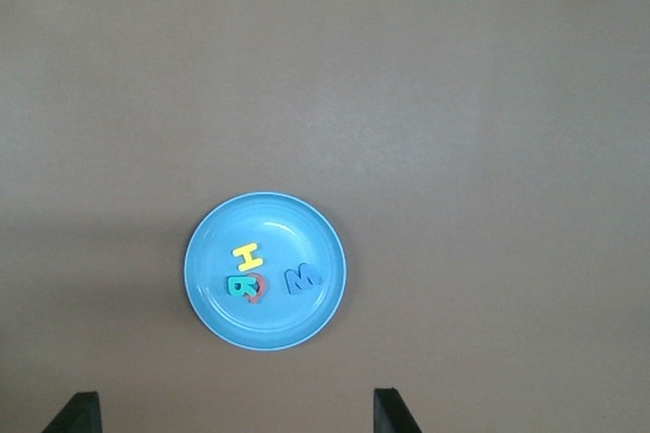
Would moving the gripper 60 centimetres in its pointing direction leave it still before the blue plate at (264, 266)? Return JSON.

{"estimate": false}

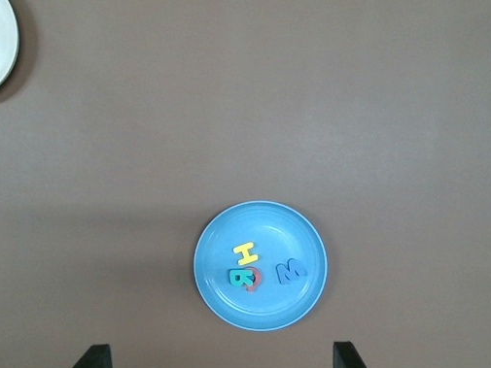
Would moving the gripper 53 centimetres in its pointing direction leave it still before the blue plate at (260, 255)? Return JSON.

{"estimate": false}

